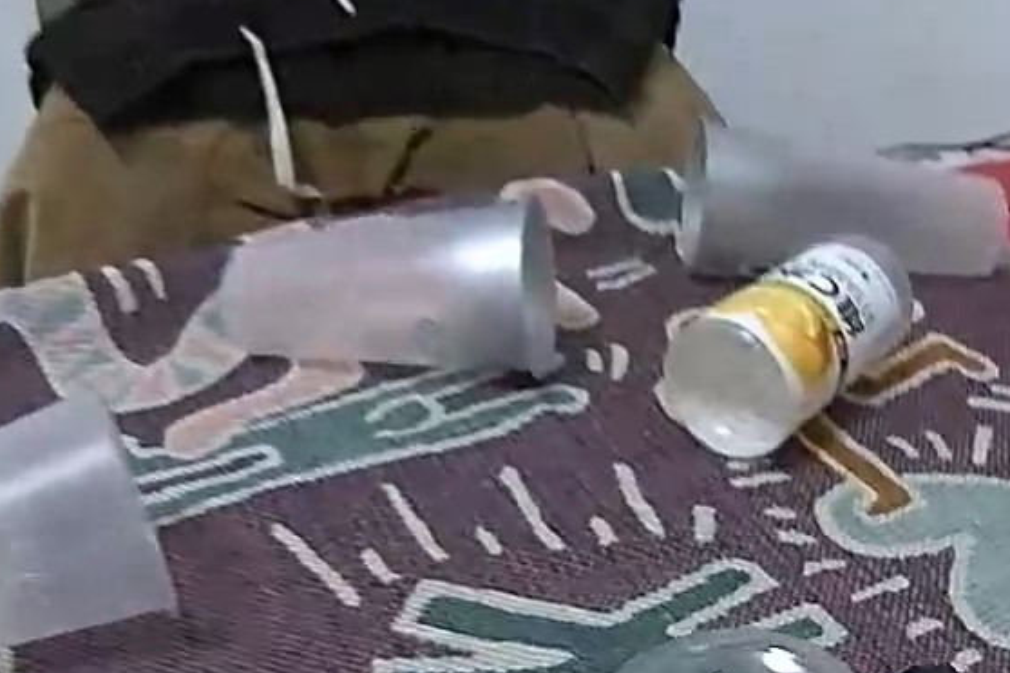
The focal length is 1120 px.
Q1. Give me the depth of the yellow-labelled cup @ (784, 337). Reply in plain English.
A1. The yellow-labelled cup @ (784, 337) sits 42.1 cm from the camera.

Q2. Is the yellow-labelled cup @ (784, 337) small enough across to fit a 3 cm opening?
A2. no

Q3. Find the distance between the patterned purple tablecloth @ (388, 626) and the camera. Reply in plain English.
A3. The range from the camera to the patterned purple tablecloth @ (388, 626) is 37.2 cm.

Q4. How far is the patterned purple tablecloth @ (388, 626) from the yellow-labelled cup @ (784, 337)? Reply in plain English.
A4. Straight-line distance, the patterned purple tablecloth @ (388, 626) to the yellow-labelled cup @ (784, 337): 19.1 cm.

